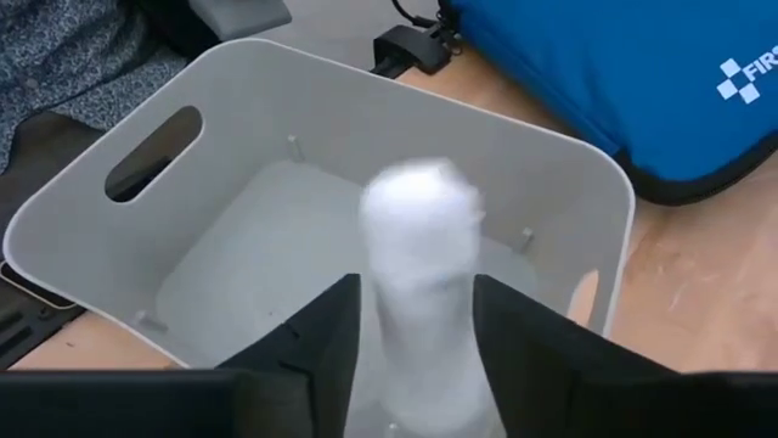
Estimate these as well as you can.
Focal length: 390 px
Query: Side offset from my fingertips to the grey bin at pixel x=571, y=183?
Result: right by 6.5 cm
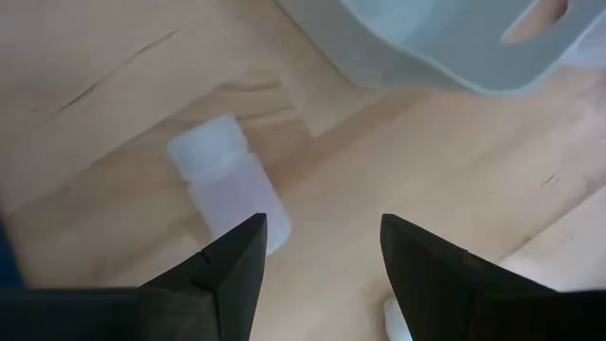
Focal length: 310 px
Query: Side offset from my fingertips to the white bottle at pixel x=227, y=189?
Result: left by 4.5 cm
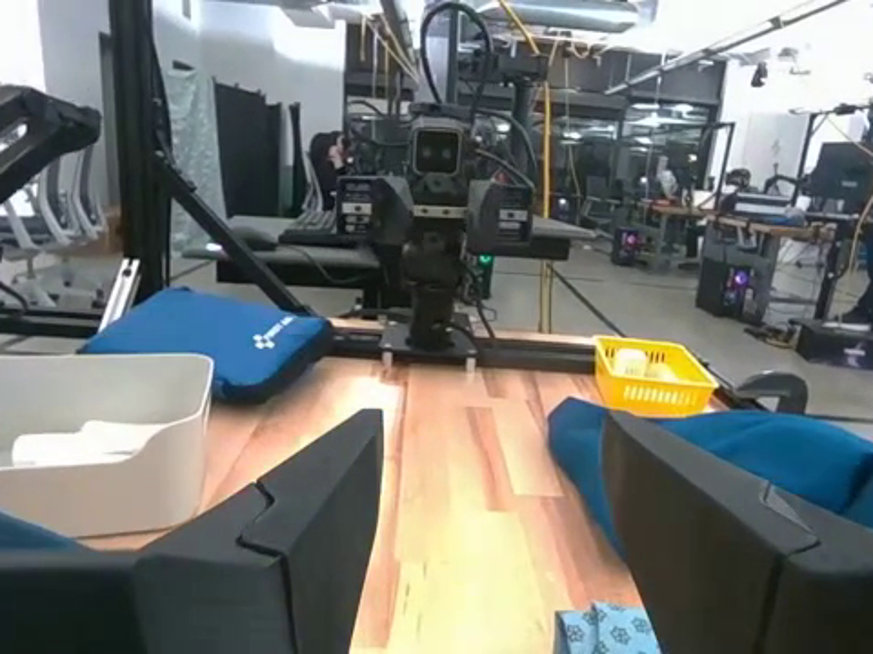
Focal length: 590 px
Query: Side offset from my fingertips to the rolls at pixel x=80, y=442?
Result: left by 27.7 cm
